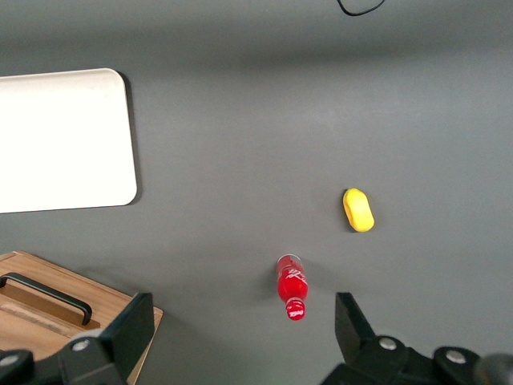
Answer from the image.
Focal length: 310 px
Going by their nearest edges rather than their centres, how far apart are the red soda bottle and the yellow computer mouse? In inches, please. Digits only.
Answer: 4.6
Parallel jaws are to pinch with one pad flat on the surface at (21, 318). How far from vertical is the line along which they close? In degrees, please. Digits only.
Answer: 81
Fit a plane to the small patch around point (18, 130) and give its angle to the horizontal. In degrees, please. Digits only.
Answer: 0
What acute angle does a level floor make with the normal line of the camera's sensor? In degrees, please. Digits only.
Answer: 83
